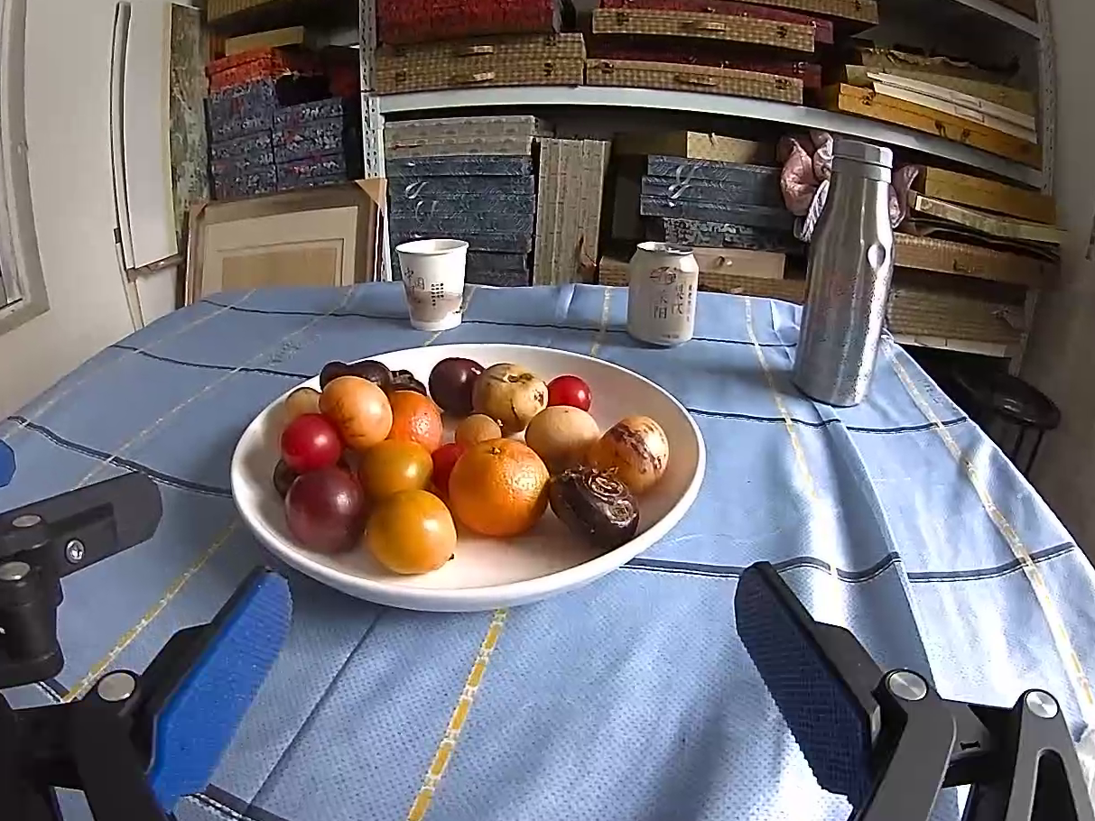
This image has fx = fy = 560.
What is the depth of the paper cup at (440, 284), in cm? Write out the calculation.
Physical size ~ 6.0 cm
Edge pixels: (403, 284), (463, 284)
Apparent size = 463 - 403 = 60 px
Distance from the camera = focal length * physical size / apparent size = 560 * 6.0 / 60 = 56.0 cm
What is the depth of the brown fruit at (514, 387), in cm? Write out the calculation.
Physical size ~ 3.7 cm
Edge pixels: (492, 417), (528, 370)
Apparent size = sqrt((528 - 492)**2 + (417 - 370)**2) = 59 px
Distance from the camera = focal length * physical size / apparent size = 560 * 3.7 / 59 = 35.1 cm
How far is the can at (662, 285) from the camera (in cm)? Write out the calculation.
Physical size ~ 9.4 cm
Edge pixels: (657, 345), (666, 243)
Apparent size = sqrt((666 - 657)**2 + (345 - 243)**2) = 102 px
Distance from the camera = focal length * physical size / apparent size = 560 * 9.4 / 102 = 51.6 cm
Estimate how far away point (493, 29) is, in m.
1.069
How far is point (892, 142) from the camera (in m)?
1.023
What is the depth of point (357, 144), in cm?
137.6
